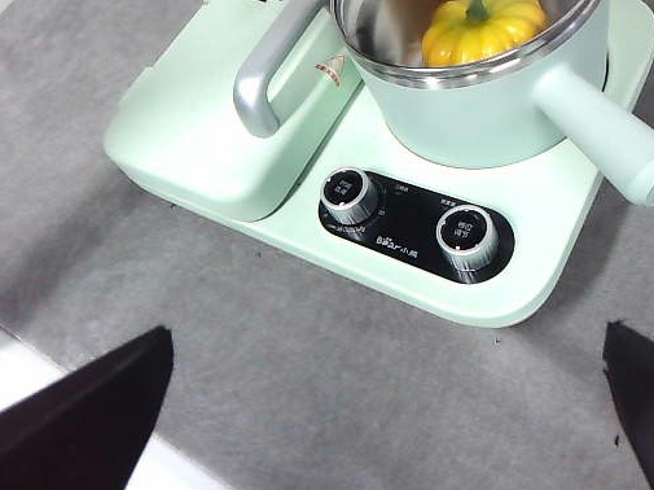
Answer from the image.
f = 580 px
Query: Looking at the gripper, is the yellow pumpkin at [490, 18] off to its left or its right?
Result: right
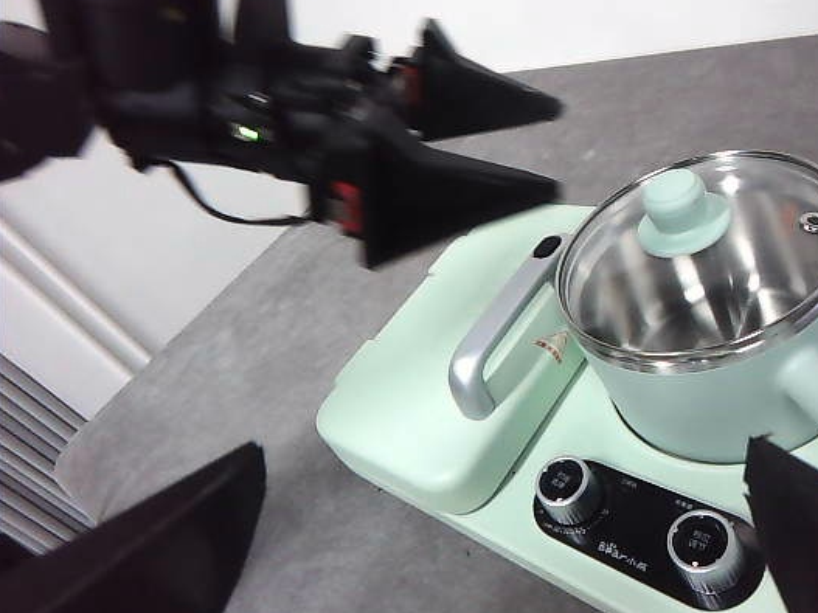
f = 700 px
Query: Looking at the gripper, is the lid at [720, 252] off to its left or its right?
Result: right
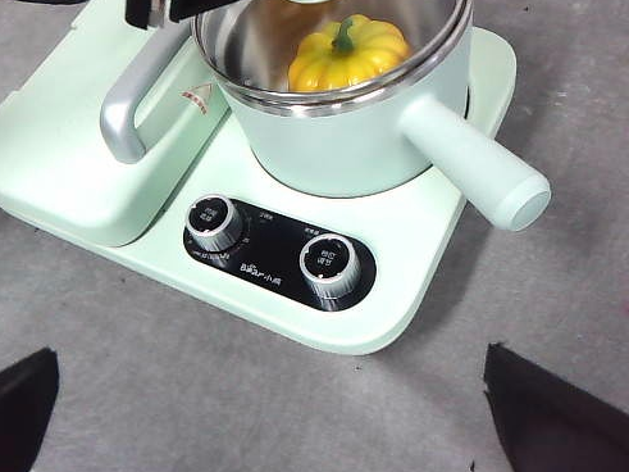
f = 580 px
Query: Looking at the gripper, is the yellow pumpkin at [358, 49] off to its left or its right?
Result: right
